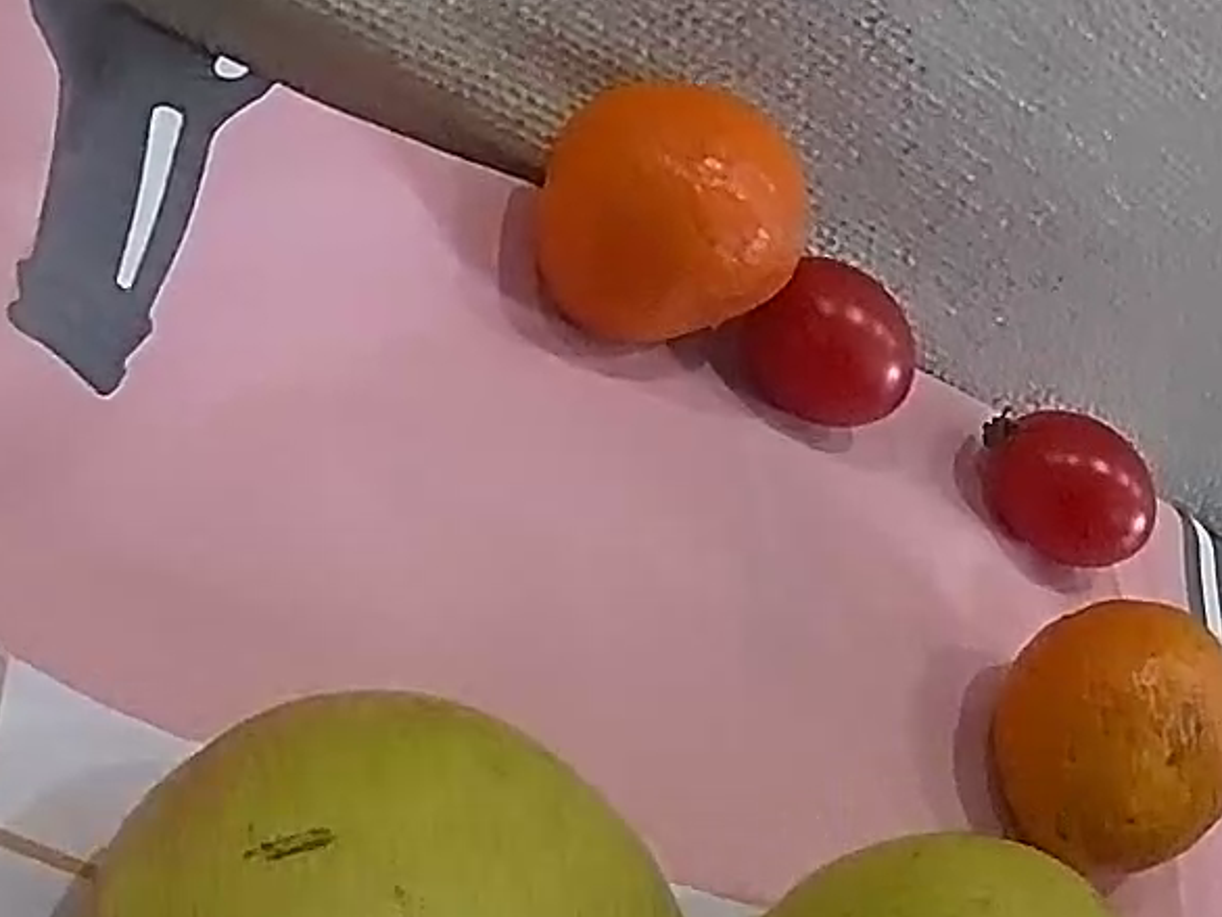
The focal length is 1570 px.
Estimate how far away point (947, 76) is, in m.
0.248
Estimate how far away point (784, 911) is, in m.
0.182
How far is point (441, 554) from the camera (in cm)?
20.8
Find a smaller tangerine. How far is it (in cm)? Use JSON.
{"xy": [675, 199], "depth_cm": 23.5}
